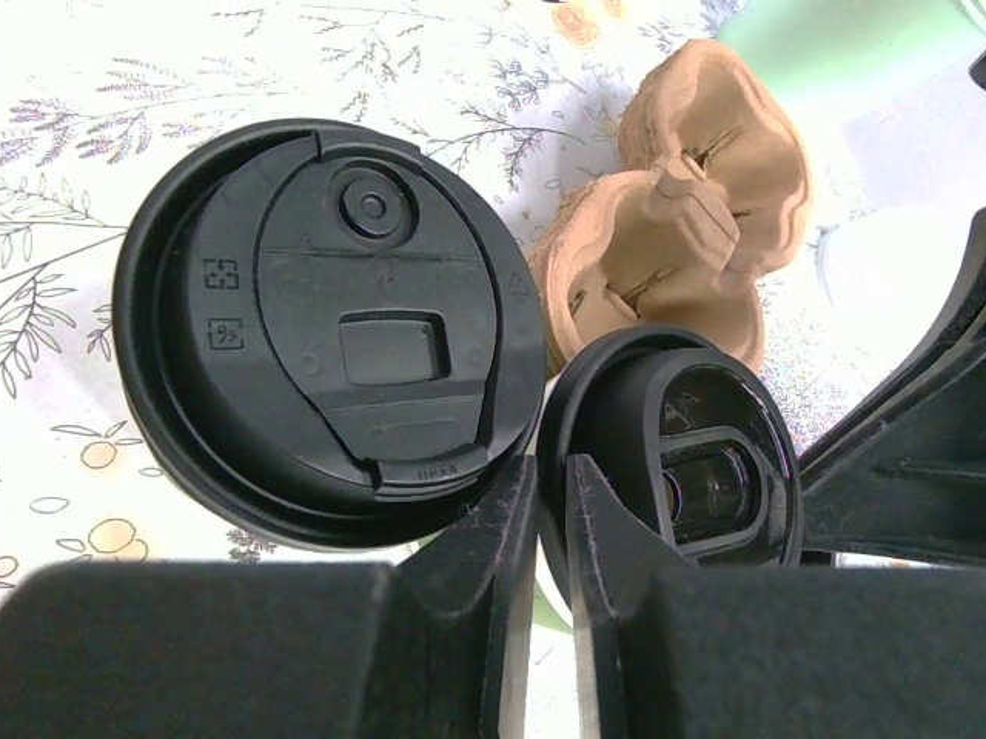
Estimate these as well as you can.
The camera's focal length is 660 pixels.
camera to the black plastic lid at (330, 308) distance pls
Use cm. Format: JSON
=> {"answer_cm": 11.6}
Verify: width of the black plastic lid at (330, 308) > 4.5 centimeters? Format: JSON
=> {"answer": true}
